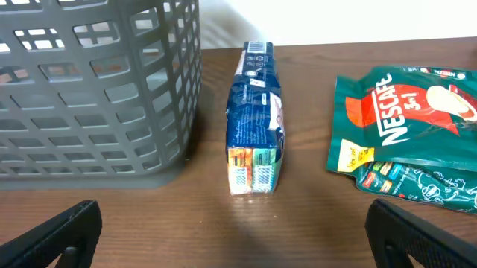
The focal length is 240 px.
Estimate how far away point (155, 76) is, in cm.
20.3
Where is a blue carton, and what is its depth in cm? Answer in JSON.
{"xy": [255, 126], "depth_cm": 25.0}
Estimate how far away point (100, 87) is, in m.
0.166
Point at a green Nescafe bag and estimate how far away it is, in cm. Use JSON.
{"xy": [410, 141], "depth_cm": 24.1}
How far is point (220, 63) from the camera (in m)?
0.533
